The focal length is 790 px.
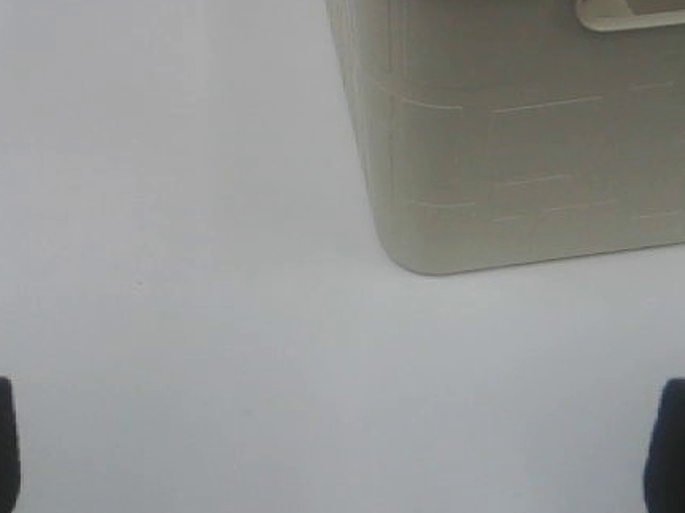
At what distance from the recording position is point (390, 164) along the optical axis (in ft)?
1.204

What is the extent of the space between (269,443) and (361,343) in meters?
0.069

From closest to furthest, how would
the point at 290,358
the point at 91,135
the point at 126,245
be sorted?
the point at 290,358
the point at 126,245
the point at 91,135

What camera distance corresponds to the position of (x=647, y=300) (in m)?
0.418

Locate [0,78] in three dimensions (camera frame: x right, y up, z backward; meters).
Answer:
(-0.237, 0.124, -0.549)

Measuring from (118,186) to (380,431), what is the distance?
0.738ft

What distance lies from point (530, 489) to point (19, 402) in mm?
246

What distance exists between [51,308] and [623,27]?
31.4cm

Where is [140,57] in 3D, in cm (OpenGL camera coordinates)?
(-14.3, 14.1, -56.0)

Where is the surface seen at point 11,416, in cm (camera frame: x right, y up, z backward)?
(-4.9, -2.4, -11.9)

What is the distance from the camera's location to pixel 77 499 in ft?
1.194

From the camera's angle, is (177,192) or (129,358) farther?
(177,192)

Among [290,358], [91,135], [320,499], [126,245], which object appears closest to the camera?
[320,499]

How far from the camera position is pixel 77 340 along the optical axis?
16.37 inches

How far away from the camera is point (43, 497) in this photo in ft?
1.197

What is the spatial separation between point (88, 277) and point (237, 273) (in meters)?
0.083

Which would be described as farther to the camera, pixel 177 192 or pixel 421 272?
pixel 177 192

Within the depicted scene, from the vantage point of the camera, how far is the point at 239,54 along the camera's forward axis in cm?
55.9

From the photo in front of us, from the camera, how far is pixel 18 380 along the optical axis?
15.84 inches

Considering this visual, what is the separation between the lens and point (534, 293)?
1.389ft

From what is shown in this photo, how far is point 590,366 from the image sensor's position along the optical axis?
39.6 centimetres

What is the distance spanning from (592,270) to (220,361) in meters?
0.203

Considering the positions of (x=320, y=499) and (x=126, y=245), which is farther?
(x=126, y=245)
